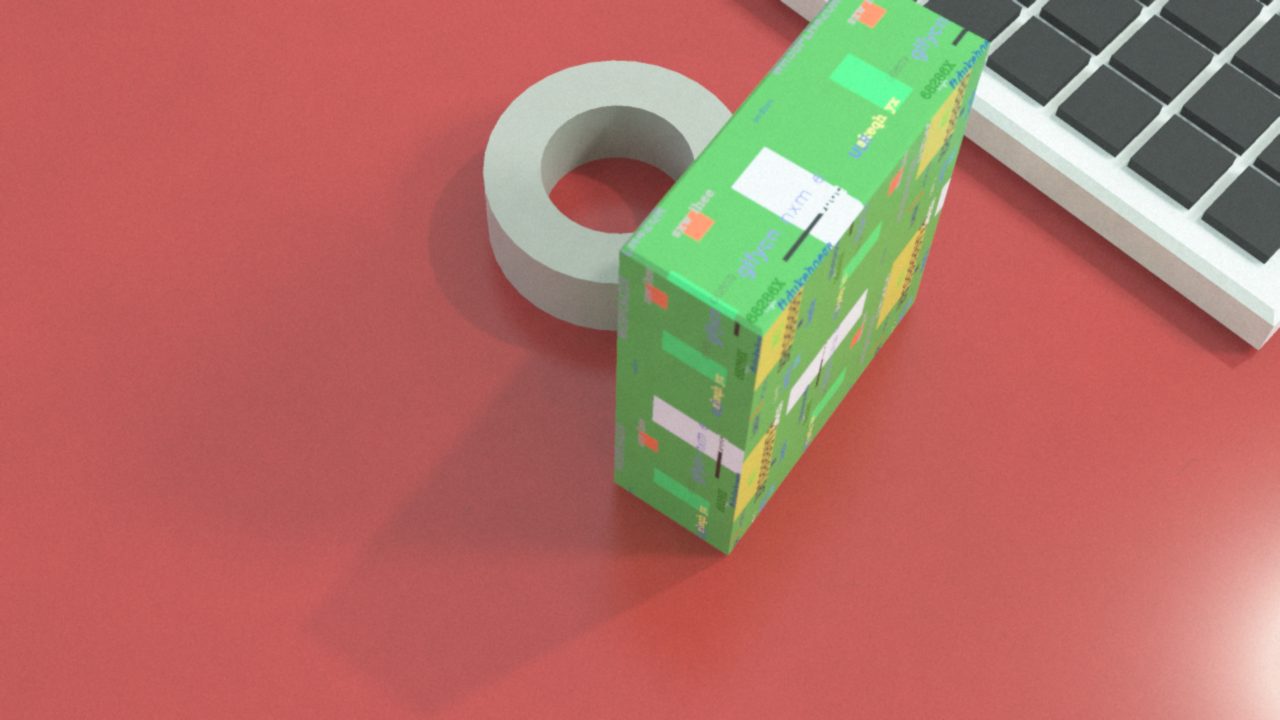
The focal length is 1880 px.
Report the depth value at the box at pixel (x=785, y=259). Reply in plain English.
By my estimate, the box at pixel (x=785, y=259) is 0.296 metres from the camera.
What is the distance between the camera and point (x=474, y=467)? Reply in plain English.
Relative to the camera, point (x=474, y=467) sits at a depth of 0.375 metres.
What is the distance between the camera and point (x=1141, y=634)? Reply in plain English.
Seen from the camera, point (x=1141, y=634) lies at a depth of 0.361 metres.
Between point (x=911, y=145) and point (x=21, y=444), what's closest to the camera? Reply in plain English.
Of point (x=911, y=145) and point (x=21, y=444), the camera is closer to point (x=911, y=145).
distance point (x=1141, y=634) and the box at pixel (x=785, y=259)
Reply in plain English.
As the crow flies, point (x=1141, y=634) to the box at pixel (x=785, y=259) is 0.120 metres.
